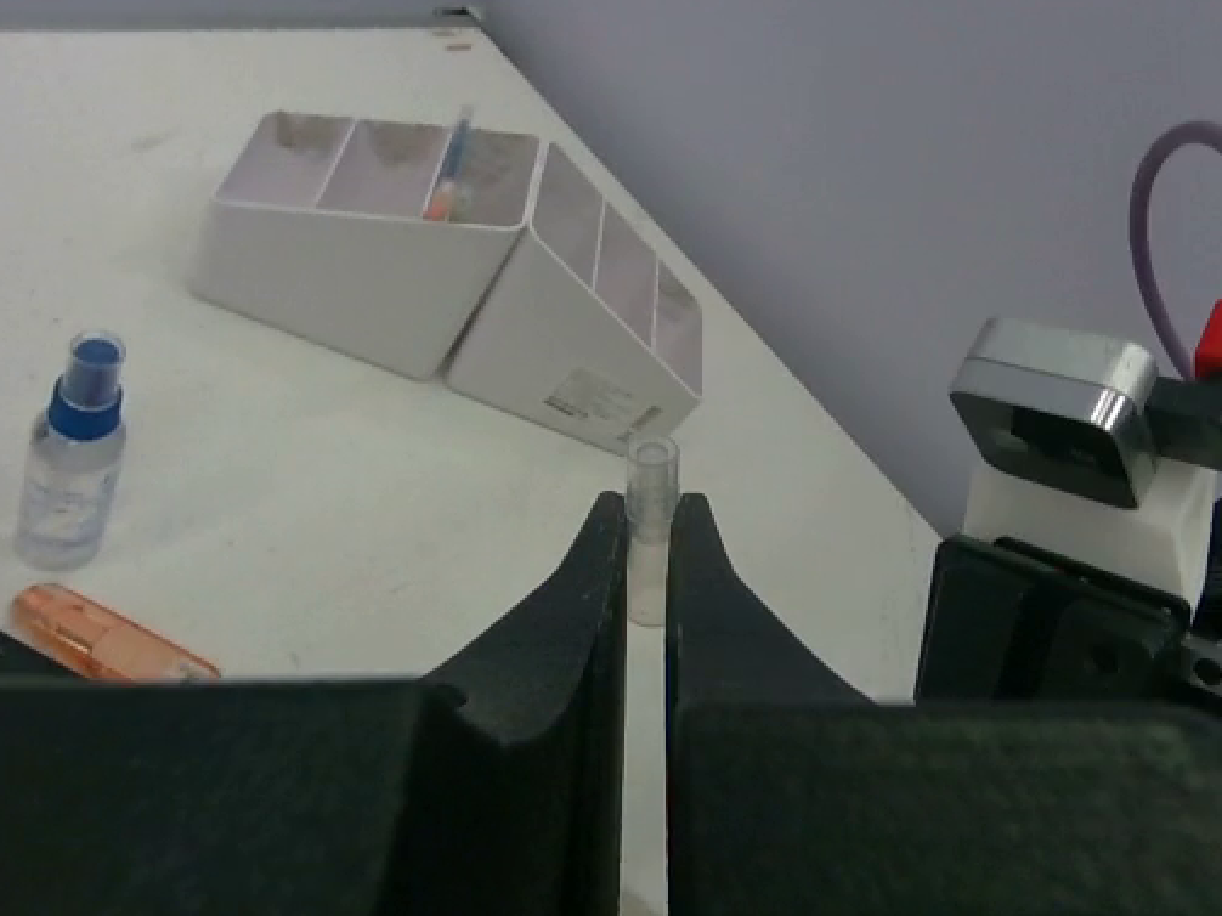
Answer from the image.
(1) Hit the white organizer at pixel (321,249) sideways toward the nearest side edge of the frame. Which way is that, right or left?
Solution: Left
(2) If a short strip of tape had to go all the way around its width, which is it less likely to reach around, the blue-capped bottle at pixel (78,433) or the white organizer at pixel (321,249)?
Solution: The white organizer
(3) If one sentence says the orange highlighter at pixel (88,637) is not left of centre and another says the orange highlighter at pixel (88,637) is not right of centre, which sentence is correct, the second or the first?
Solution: The second
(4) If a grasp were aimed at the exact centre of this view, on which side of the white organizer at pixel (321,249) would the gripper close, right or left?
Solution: Right
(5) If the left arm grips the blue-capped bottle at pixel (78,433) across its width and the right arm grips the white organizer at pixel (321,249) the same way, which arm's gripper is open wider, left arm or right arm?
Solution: Right arm
